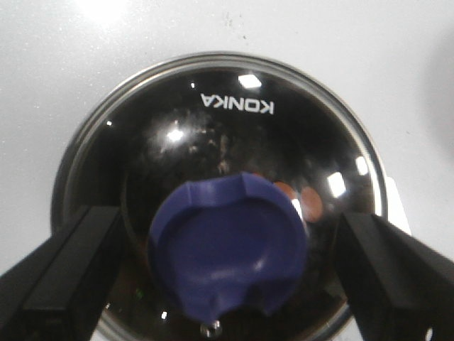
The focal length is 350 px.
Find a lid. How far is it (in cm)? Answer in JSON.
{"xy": [207, 116], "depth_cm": 17.9}
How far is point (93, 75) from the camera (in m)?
0.27
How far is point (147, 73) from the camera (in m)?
0.18
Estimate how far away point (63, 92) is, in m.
0.27
